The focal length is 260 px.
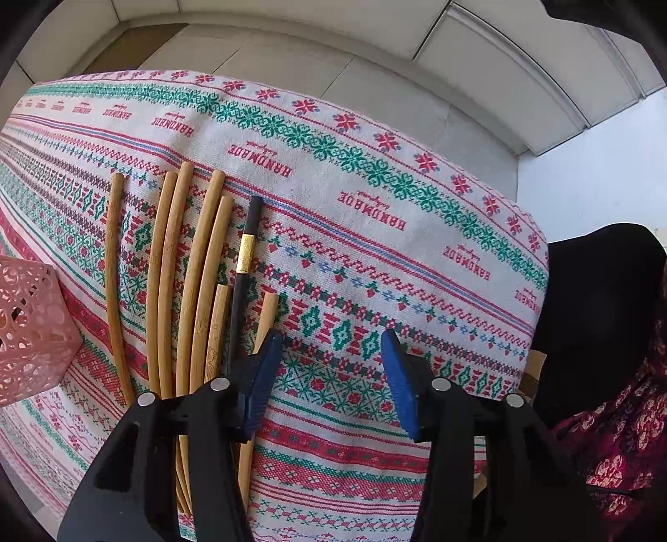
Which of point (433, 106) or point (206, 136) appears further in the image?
point (433, 106)

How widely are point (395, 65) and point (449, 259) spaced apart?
0.627 meters

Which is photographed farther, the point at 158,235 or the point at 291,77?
the point at 291,77

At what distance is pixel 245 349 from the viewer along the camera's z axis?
9.7cm

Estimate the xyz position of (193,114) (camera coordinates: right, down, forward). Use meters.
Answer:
(-0.071, -0.081, 0.098)

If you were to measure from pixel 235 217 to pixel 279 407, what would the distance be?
82 millimetres

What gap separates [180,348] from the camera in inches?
3.56

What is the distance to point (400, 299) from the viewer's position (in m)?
0.108

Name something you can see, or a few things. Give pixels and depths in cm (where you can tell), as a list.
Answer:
- pink perforated plastic holder (29, 329)
- white woven cloth (375, 217): 10.9 cm
- dark red patterned sleeve (617, 438)
- gold band (247, 254)

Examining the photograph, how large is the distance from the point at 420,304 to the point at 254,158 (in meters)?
0.099

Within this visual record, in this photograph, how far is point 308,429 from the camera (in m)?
0.098

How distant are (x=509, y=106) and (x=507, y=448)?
69.0 centimetres

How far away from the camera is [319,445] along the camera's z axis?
9.8cm

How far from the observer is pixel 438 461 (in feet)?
0.136

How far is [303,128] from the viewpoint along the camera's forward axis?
0.350ft

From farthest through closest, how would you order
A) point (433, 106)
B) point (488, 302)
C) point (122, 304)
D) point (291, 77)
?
point (433, 106), point (291, 77), point (488, 302), point (122, 304)

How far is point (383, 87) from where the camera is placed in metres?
0.483

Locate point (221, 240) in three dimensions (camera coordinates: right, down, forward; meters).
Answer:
(-0.045, -0.013, 0.096)
